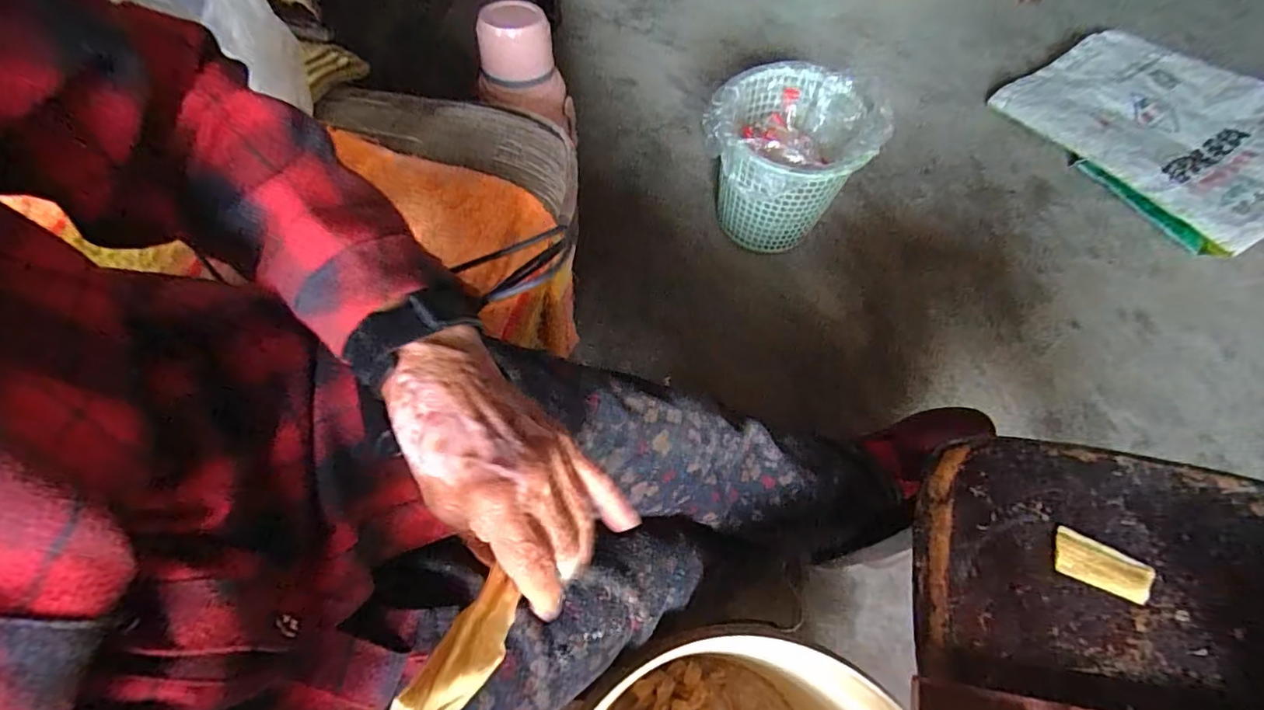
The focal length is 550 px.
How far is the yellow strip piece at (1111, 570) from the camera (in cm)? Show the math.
Opposite edges: (1054, 545), (1151, 590)
Physical size ~ 7.1 cm
Apparent size = sqrt((1151 - 1054)**2 + (590 - 545)**2) = 107 px
Distance from the camera = focal length * physical size / apparent size = 550 * 7.1 / 107 = 36.5 cm
